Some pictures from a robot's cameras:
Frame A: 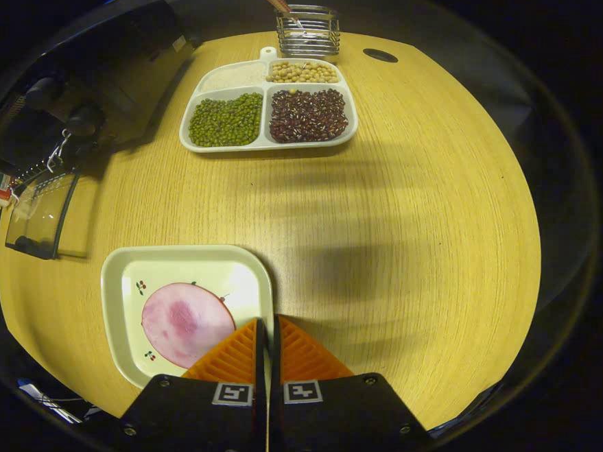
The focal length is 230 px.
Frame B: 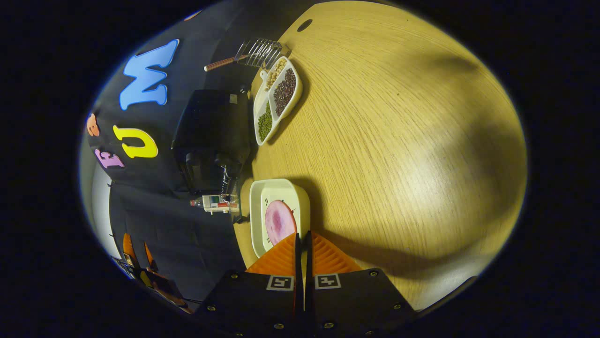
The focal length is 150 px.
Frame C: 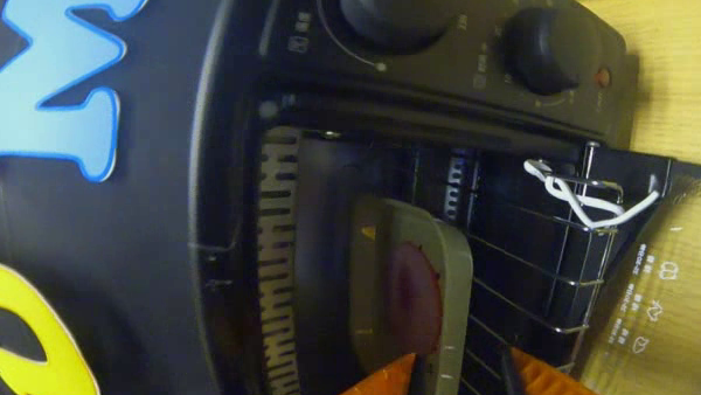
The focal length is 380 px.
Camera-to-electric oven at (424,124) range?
approximately 4.7 inches
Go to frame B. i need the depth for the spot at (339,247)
approximately 5.0 inches
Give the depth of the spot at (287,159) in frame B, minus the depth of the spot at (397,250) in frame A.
2.2 inches
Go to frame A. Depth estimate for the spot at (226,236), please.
approximately 6.1 inches
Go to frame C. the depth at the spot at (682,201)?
approximately 5.0 inches
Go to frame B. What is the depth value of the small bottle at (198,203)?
approximately 23.8 inches
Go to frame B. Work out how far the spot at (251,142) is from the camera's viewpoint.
approximately 14.1 inches
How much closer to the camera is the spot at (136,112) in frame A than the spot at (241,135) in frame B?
6.6 inches
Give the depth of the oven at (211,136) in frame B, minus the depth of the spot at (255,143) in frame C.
6.4 inches
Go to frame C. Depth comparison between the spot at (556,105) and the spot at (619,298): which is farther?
the spot at (619,298)
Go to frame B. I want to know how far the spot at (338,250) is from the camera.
approximately 3.9 inches
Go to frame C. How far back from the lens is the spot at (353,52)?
approximately 4.0 inches
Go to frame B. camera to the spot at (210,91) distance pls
approximately 12.3 inches
